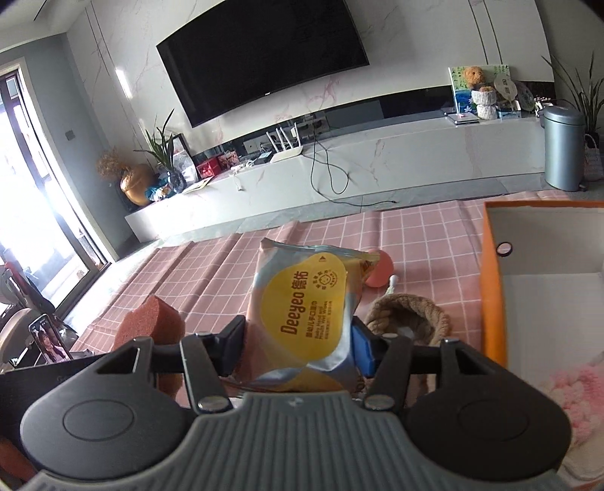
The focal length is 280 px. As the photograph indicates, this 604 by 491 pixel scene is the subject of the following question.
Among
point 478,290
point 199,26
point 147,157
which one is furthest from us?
point 147,157

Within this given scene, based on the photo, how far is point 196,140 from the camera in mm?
1905

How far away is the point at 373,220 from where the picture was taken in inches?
21.27

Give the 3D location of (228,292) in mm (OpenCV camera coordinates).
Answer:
(-134, 71, 521)

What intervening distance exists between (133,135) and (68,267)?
1403 millimetres

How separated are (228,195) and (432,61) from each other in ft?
4.999

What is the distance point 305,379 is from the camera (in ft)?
0.353

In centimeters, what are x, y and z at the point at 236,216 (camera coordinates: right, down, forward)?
(-42.9, -26.1, 189.9)

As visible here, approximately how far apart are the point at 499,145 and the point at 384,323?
4.655 ft

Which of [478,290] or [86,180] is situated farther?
[86,180]

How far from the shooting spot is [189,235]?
2050 mm

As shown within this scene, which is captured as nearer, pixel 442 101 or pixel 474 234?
pixel 474 234

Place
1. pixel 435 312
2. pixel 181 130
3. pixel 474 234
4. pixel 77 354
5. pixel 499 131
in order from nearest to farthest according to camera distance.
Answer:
pixel 435 312 → pixel 474 234 → pixel 77 354 → pixel 499 131 → pixel 181 130

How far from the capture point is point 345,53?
1200mm

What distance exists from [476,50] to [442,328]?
1.654 metres

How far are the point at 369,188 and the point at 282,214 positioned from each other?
0.553m

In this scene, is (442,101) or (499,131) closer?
(499,131)

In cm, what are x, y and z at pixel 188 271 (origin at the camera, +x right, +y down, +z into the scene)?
(-26.7, 4.2, 64.7)

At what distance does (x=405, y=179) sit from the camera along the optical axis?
142.1cm

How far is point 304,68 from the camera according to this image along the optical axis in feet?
4.301

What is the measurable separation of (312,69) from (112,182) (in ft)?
6.467

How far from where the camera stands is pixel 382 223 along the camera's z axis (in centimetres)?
52.4

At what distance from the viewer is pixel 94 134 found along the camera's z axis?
6.678 ft
